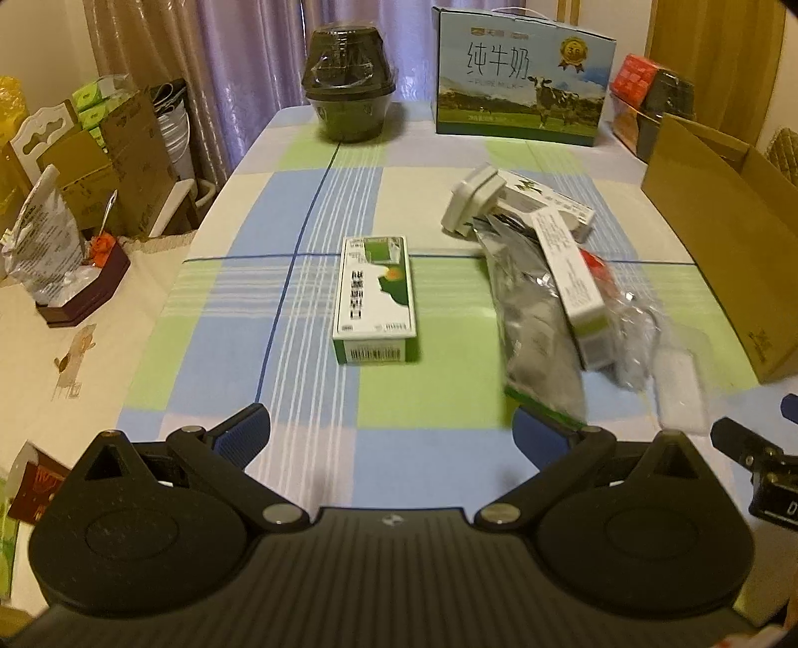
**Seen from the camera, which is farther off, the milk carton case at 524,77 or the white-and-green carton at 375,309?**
the milk carton case

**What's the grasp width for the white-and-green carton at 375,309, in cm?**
about 5.6 cm

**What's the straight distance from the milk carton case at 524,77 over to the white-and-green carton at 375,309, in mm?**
about 434 mm

